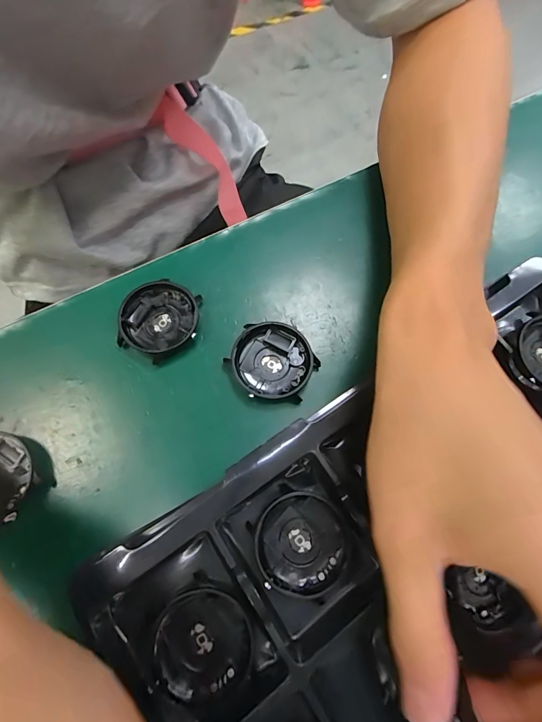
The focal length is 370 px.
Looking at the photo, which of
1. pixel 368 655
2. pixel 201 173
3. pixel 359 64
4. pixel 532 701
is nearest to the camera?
pixel 532 701

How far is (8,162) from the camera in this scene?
26.7cm

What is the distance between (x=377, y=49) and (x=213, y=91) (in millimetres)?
1482

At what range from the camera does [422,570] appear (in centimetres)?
12.2

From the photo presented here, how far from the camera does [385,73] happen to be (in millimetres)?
1457

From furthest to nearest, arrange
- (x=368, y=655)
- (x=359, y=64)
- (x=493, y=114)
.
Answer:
(x=359, y=64)
(x=493, y=114)
(x=368, y=655)

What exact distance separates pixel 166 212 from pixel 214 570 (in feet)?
1.262

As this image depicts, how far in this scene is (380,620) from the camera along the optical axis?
16.5 centimetres

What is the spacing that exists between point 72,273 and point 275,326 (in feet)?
1.076

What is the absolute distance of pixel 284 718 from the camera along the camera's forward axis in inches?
6.30

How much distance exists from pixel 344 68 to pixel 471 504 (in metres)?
1.969

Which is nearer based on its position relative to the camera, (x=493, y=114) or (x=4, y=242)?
(x=493, y=114)

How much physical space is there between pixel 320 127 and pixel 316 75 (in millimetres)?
203

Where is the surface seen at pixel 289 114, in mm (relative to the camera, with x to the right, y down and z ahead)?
(87, -1138, 1687)

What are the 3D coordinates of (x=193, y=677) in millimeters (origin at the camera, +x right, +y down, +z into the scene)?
(-33, 137, 158)

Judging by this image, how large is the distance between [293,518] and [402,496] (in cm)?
6.9

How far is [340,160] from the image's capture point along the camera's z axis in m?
1.658

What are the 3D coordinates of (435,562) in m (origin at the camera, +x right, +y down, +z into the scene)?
(0.054, 0.067, 0.121)

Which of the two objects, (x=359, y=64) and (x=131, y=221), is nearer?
(x=131, y=221)

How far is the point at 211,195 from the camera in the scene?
0.454m

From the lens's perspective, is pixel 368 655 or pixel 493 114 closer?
pixel 368 655

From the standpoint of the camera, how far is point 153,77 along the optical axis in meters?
0.318

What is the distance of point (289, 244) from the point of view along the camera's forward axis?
690mm
